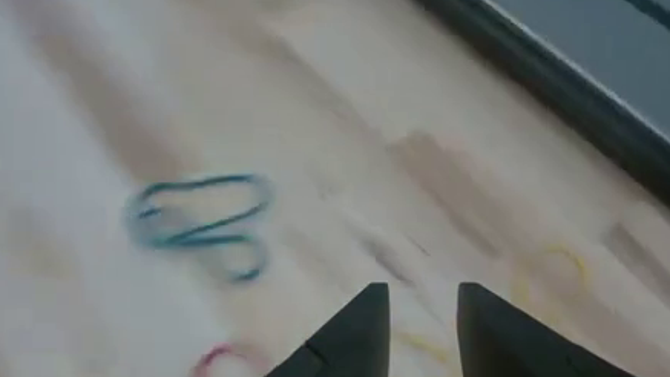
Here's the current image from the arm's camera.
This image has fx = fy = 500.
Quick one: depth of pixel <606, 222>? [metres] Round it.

0.26 metres

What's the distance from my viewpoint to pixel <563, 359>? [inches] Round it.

3 inches

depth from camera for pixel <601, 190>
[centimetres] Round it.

27 centimetres

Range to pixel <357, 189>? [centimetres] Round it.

28 centimetres

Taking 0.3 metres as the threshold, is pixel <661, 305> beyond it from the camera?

nope

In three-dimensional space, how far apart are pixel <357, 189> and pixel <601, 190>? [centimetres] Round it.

14 centimetres

